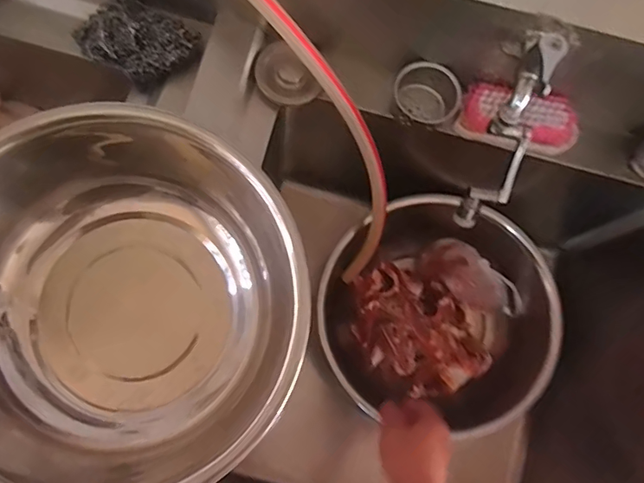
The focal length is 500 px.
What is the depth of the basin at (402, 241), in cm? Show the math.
Edges: (315, 314), (562, 312)
Physical size: about 38.5 cm
Size in the image = sqrt((562 - 315)^2 + (314 - 312)^2) = 247 px
Distance from the camera = focal length * physical size / size in the image = 500 * 38.5 / 247 = 77.9 cm
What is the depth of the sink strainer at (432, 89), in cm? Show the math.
Edges: (393, 93), (462, 94)
Physical size: about 8.3 cm
Size in the image = sqrt((462 - 393)^2 + (94 - 93)^2) = 69 px
Distance from the camera = focal length * physical size / size in the image = 500 * 8.3 / 69 = 60.1 cm
